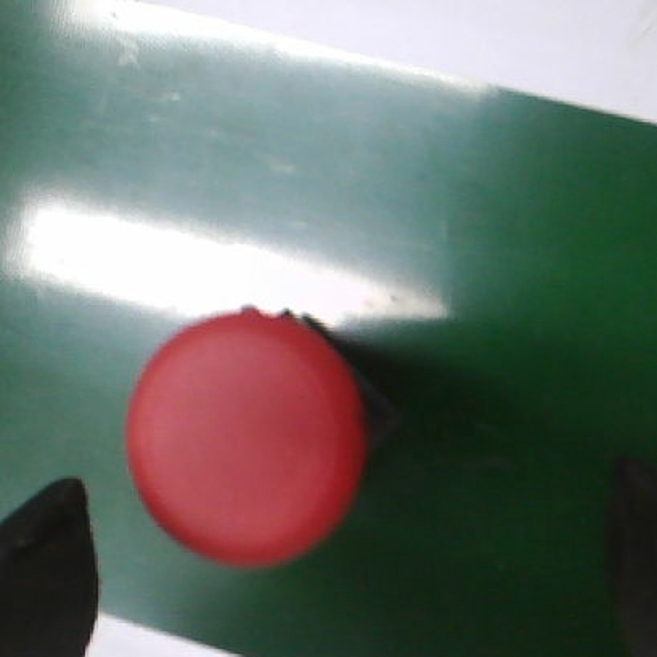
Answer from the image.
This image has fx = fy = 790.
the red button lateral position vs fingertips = Left by 0.018 metres.
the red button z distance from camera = 0.123 metres.
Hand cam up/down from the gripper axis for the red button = Up.
